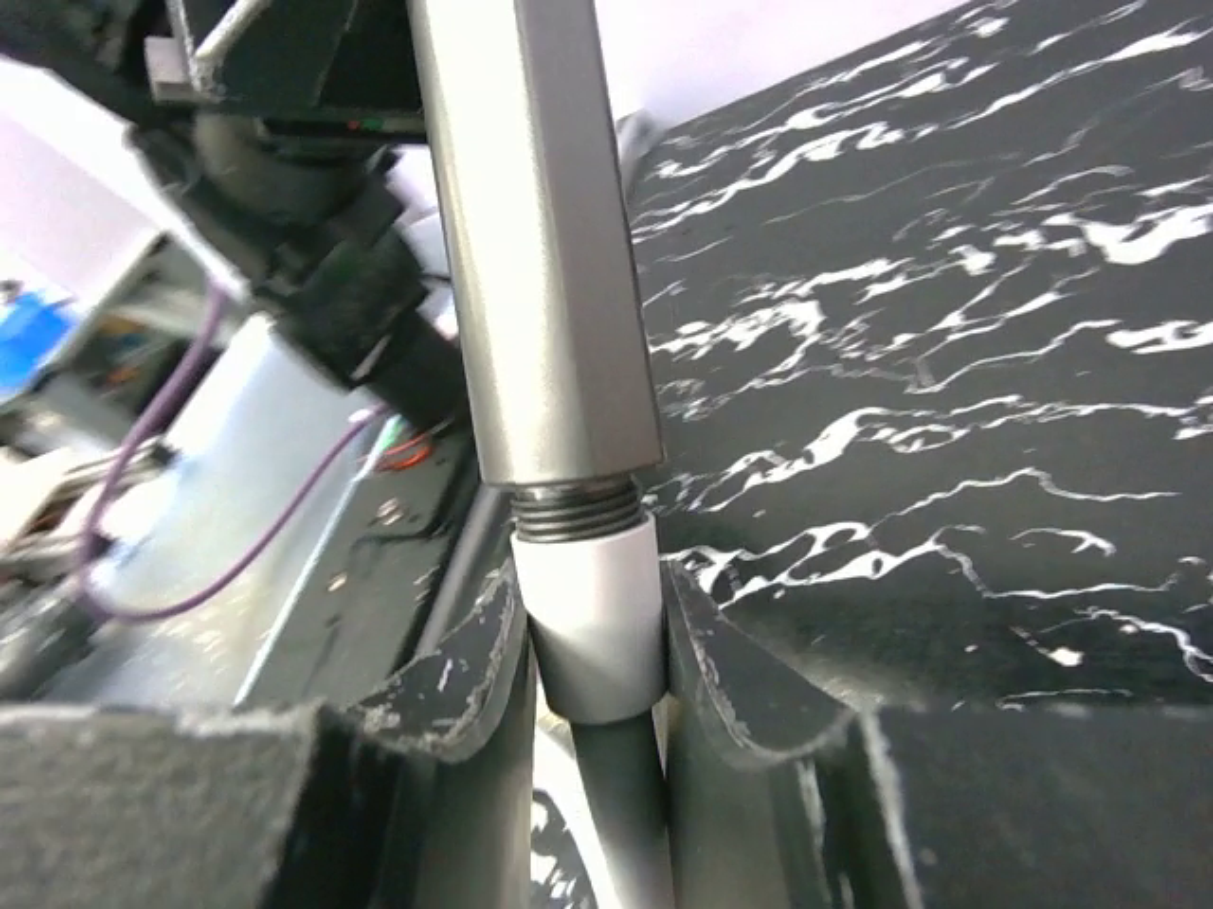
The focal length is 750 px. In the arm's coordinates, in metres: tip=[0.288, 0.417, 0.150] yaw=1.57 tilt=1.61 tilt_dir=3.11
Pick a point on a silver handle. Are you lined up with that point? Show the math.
Silver handle: at (531, 247)
Going straight down, the gripper lands at: (831, 772)
Gap right in the image ≈ 0.028 m (as if seen from straight overhead; perspective puts the point's pixel left of the landing spot)
Gap up in the image ≈ 0.002 m
Image right, in the arm's axes = (cos(yaw), sin(yaw)) = (cos(1.57), sin(1.57)) = (0.001, 1.000)
Image up, in the arm's axes = (-sin(yaw), cos(yaw)) = (-1.000, 0.001)
Move = gap right * image right + gap up * image up = 0.028 * (0.001, 1.000) + 0.002 * (-1.000, 0.001) = (-0.002, 0.028) m
Target = tip + move = (0.288, 0.417) + (-0.002, 0.028) = (0.286, 0.445) m
Distance to move = sqrt((-0.002)^2 + 0.028^2) = 0.028 m
Lined up (within 0.02 m)? 0.028 >= 0.02, so no
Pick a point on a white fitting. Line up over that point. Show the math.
White fitting: at (592, 606)
Going straight down, the gripper lands at: (831, 772)
Gap right in the image ≈ 0.014 m (as if seen from straight overhead; perspective puts the point's pixel left of the landing spot)
Gap up in the image ≈ -0.030 m (as if seen from straight overhead; perspective puts the point's pixel above the landing spot)
Image right, in the arm's axes = (cos(yaw), sin(yaw)) = (cos(1.57), sin(1.57)) = (0.001, 1.000)
Image up, in the arm's axes = (-sin(yaw), cos(yaw)) = (-1.000, 0.001)
Move = gap right * image right + gap up * image up = 0.014 * (0.001, 1.000) + (-0.030) * (-1.000, 0.001) = (0.030, 0.014) m
Target = tip + move = (0.288, 0.417) + (0.030, 0.014) = (0.318, 0.431) m
Distance to move = sqrt(0.030^2 + 0.014^2) = 0.033 m
Lined up to begin with (within 0.02 m)? 0.033 >= 0.02, so no
